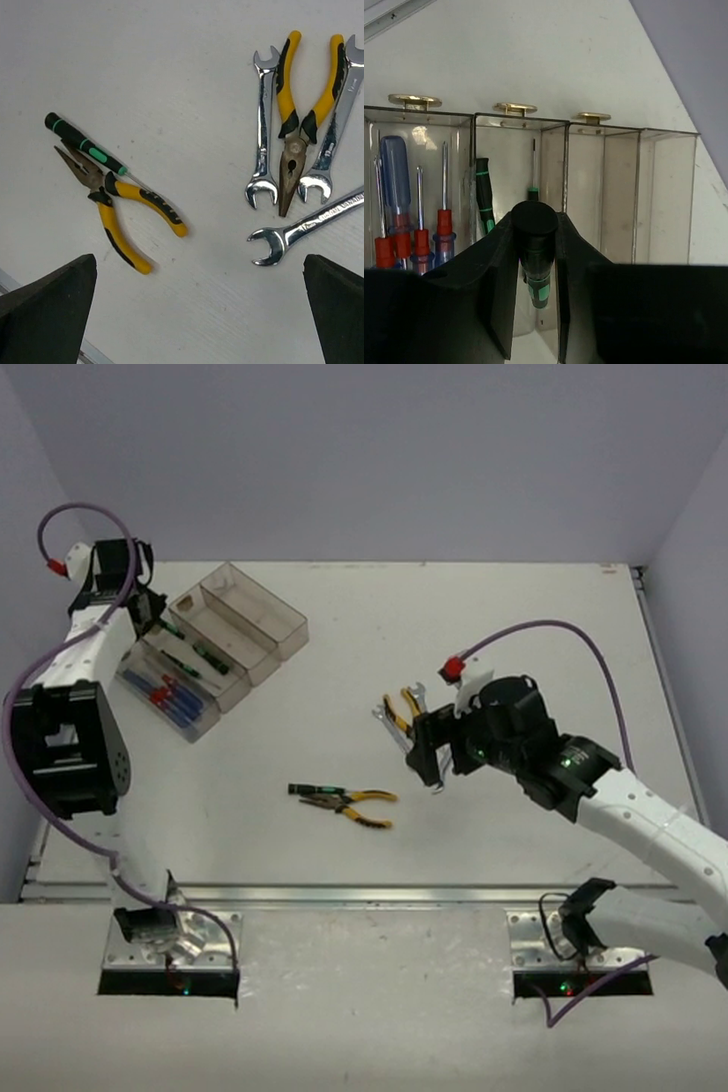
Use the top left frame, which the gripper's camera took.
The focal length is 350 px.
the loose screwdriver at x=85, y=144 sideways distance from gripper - left: 11.0 cm
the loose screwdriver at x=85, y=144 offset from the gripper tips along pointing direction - 19.1 cm
